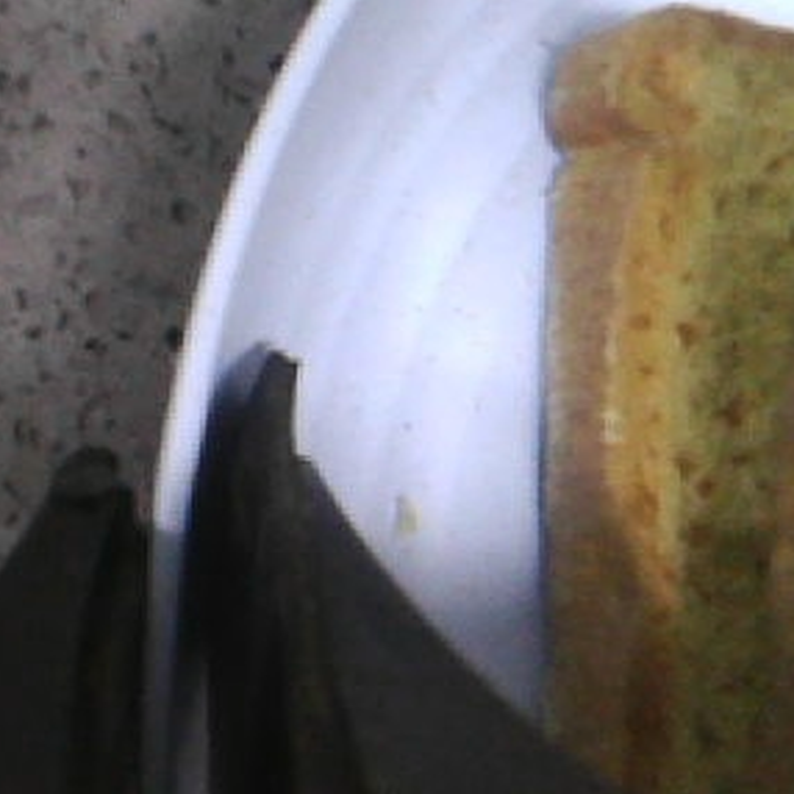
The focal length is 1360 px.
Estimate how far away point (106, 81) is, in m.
0.144
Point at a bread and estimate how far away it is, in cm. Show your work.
Pixel: (684, 112)
Endpoints: (550, 409), (773, 432)
Apparent size = sqrt((773 - 550)^2 + (432 - 409)^2) = 224 px
Actual size: about 2.3 cm
Distance = focal length * actual size / apparent size = 1360 * 2.3 / 224 = 14.0 cm
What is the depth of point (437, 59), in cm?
14.6
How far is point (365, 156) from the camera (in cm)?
14.3
